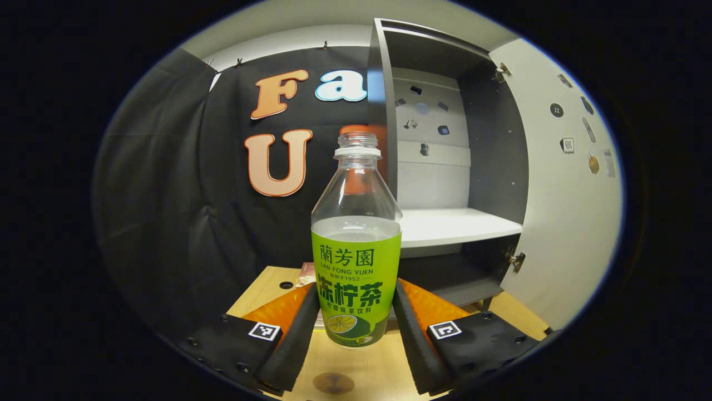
Which is the more faraway one, the spot at 467,130 or the spot at 271,252? -> the spot at 271,252
What's the camera depth reading for the spot at 328,245 in inches? -> about 3.9 inches
The spot at 214,211 is it farther from camera than the spot at 486,210? (yes/no) -> yes
